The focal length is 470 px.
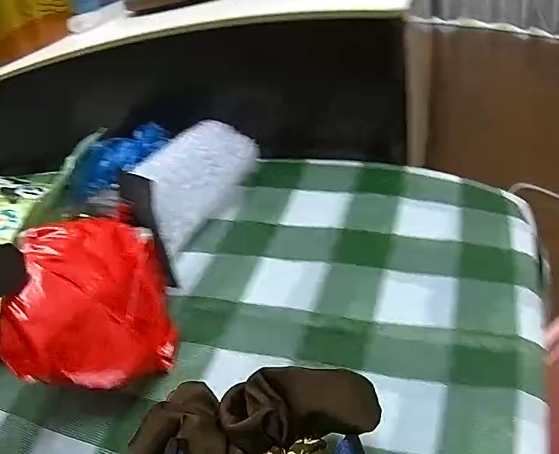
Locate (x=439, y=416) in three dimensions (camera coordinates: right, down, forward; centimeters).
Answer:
(5.6, 6.3, 14.6)

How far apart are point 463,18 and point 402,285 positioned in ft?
6.814

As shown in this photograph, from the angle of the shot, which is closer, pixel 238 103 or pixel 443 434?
pixel 443 434

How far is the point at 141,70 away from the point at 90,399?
8.29 inches

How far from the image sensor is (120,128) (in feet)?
1.061

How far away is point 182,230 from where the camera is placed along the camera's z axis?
0.243m

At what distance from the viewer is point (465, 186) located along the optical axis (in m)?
0.258

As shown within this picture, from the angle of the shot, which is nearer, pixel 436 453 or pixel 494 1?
pixel 436 453

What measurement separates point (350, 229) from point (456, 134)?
2.781 feet

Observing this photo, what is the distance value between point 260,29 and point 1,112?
0.237 meters

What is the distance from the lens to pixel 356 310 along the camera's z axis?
0.194 m

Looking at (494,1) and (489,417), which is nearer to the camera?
(489,417)

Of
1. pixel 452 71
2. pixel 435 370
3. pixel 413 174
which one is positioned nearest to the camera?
pixel 435 370

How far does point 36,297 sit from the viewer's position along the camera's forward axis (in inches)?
6.08

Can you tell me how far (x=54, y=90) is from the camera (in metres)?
0.318

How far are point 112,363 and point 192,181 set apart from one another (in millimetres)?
118

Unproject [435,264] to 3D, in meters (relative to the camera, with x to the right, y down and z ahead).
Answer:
(0.072, 0.015, 0.209)

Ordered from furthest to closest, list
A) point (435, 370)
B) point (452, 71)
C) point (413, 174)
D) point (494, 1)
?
1. point (494, 1)
2. point (452, 71)
3. point (413, 174)
4. point (435, 370)

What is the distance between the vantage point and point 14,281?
15.1cm

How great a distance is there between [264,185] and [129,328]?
13.6 cm

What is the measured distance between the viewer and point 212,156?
0.847ft

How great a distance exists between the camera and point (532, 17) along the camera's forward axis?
5.667 ft

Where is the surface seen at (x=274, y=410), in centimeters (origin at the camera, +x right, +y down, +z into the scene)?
(-0.1, 4.6, 11.2)
